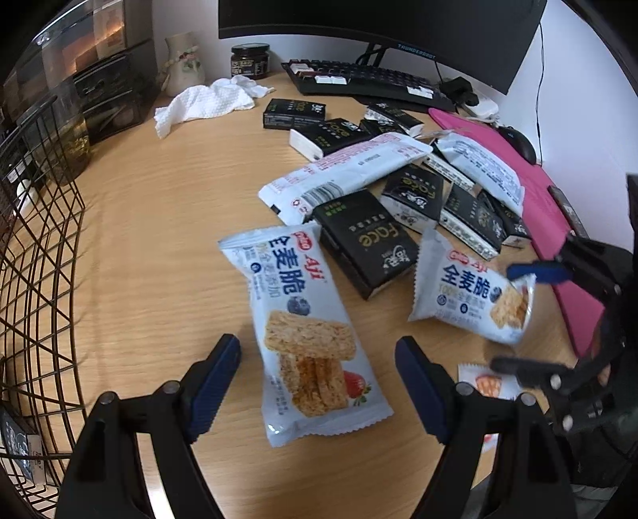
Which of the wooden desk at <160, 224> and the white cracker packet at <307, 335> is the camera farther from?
I'd go with the wooden desk.
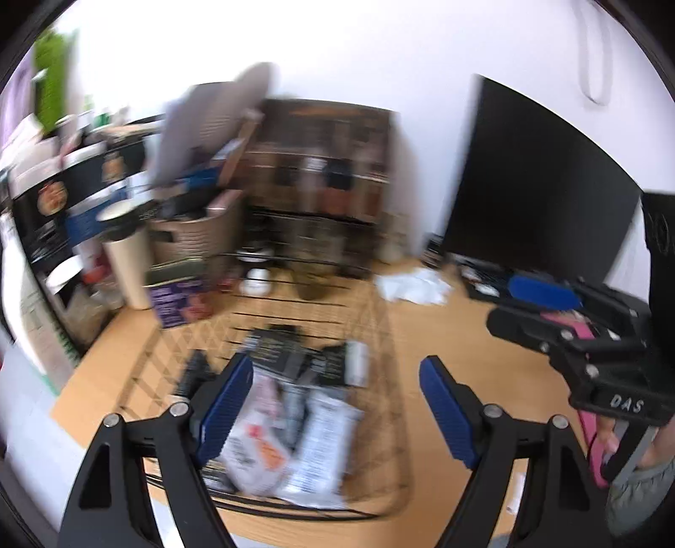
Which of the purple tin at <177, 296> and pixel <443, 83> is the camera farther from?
I'd go with pixel <443, 83>.
